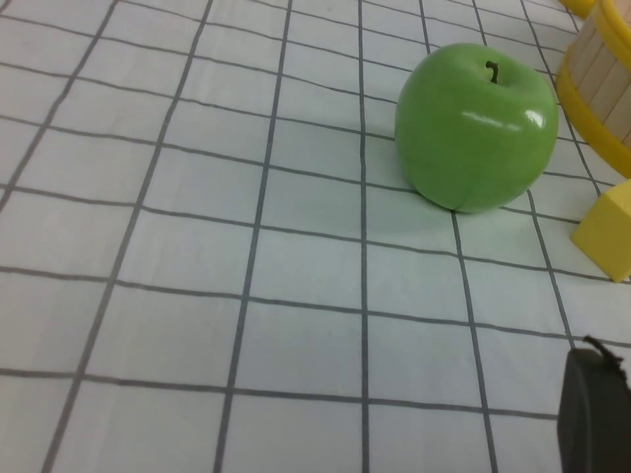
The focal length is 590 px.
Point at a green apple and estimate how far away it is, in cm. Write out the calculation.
Location: (476, 106)
Endpoints: (436, 203), (509, 57)
Span in pixels = √((509 - 436)² + (203 - 57)²) = 163 px
True span ≈ 7.7 cm
Depth = focal length × true span / span in pixels = 590 × 7.7 / 163 = 27.9 cm
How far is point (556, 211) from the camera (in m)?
0.33
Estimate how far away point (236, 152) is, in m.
0.29
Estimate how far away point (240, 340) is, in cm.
22.0
